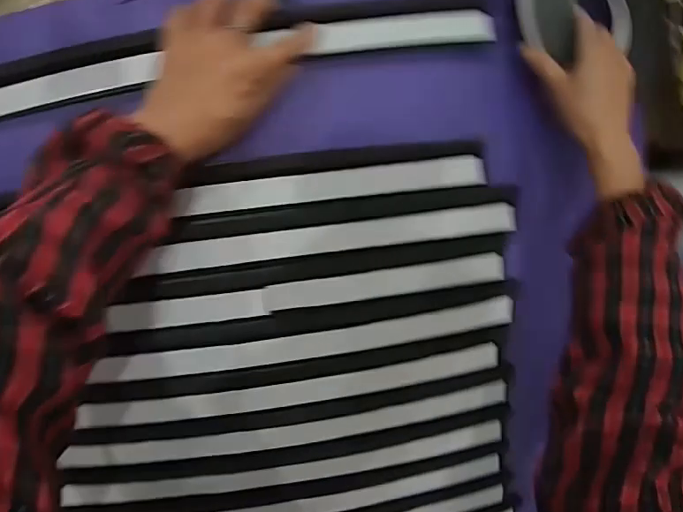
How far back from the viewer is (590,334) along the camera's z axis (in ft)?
1.096

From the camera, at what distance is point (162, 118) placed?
0.317 m

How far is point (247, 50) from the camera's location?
1.093 ft

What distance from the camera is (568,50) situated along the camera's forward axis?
394 millimetres

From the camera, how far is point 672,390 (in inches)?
10.91

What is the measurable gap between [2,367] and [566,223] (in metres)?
0.442

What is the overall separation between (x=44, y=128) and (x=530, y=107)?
0.390m

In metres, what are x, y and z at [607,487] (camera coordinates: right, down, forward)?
(0.149, 0.121, 0.248)

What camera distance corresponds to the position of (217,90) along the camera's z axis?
0.322m

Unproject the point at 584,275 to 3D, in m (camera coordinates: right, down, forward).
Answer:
(0.169, 0.014, 0.350)

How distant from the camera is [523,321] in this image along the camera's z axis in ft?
1.537

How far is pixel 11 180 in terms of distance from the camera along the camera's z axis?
34.4cm

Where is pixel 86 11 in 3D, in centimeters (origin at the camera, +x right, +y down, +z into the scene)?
(-17.9, -18.2, 33.7)

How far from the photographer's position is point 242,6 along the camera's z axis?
33.5 centimetres
